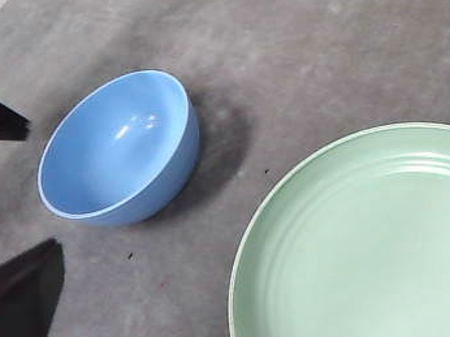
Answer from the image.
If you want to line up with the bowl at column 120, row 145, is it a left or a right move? left
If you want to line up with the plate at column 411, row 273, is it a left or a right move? right
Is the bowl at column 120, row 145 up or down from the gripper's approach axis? down
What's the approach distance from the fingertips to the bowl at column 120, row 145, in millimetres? 358 mm
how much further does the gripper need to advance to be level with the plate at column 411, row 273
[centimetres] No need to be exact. 18 cm
